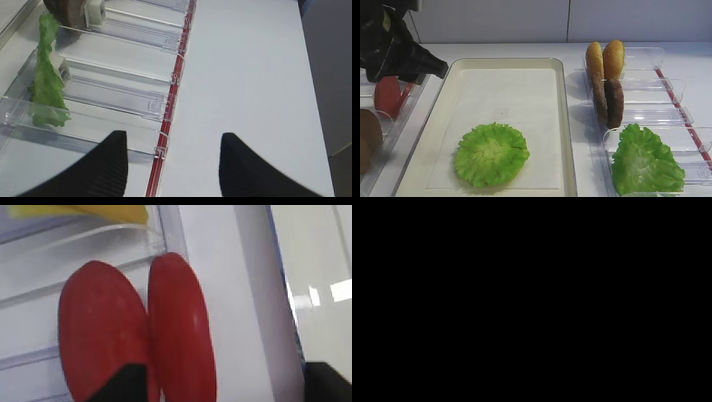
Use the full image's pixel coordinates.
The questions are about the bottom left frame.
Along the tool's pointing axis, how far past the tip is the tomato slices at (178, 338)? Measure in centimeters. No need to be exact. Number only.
6

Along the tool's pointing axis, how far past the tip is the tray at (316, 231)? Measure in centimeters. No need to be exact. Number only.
13

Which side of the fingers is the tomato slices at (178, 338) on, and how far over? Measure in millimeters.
left by 19

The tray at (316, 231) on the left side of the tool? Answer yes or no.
no

